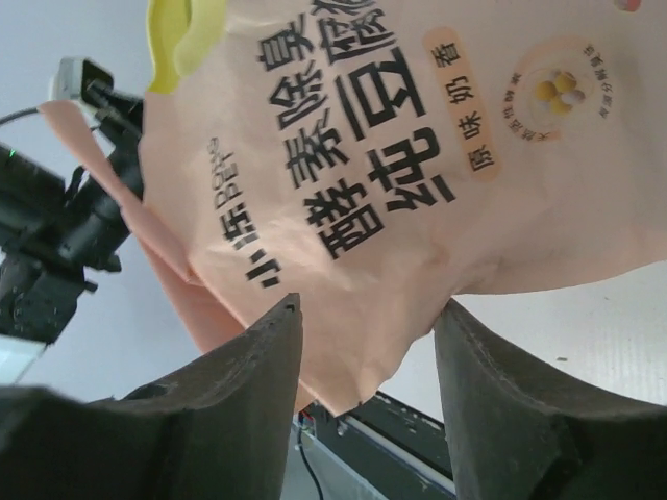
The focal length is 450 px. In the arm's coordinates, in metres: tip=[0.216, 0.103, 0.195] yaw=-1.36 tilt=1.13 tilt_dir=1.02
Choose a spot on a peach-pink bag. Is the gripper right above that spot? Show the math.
Peach-pink bag: at (414, 151)
Going straight down, the gripper lands at: (368, 301)
Error right in the picture: about 0.004 m
Error up in the picture: about 0.049 m
Picture right, in the arm's axes = (cos(yaw), sin(yaw)) = (cos(-1.36), sin(-1.36)) = (0.209, -0.978)
Picture up, in the arm's axes = (-sin(yaw), cos(yaw)) = (0.978, 0.209)
Move = error right * picture right + error up * picture up = 0.004 * (0.209, -0.978) + 0.049 * (0.978, 0.209) = (0.049, 0.006) m
Goal = tip + move = (0.216, 0.103) + (0.049, 0.006) = (0.265, 0.109) m
Distance to move = sqrt(0.049^2 + 0.006^2) = 0.049 m
Lined up (within 0.02 m)? 0.049 >= 0.02, so no
